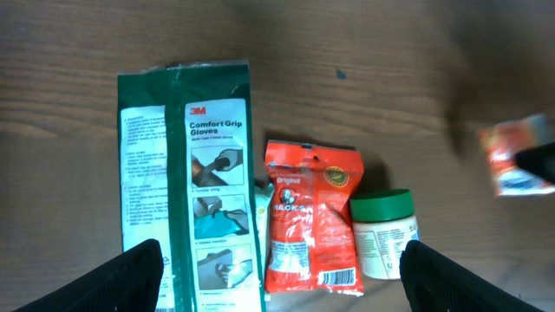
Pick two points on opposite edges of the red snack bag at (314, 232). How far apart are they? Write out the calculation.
Actual span ≈ 15.3 cm
Endpoints: (314, 146), (314, 289)
Apparent span = 289 - 146 = 143 px
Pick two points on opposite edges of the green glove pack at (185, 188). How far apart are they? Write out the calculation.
Actual span ≈ 13.1 cm
Endpoints: (120, 192), (253, 185)
Apparent span = sqrt((253 - 120)^2 + (192 - 185)^2) = 133 px
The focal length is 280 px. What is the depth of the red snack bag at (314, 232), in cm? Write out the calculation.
Distance = focal length * actual span / apparent span = 280 * 15.3 / 143 = 30.0 cm
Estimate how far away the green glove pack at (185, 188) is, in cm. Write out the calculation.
Distance = focal length * actual span / apparent span = 280 * 13.1 / 133 = 27.6 cm
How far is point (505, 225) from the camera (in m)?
0.385
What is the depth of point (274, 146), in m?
0.303
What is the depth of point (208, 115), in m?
0.278
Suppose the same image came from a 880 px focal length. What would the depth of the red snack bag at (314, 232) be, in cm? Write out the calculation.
Distance = focal length * actual span / apparent span = 880 * 15.3 / 143 = 94.2 cm
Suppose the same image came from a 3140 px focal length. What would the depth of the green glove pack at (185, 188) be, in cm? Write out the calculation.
Distance = focal length * actual span / apparent span = 3140 * 13.1 / 133 = 309.3 cm
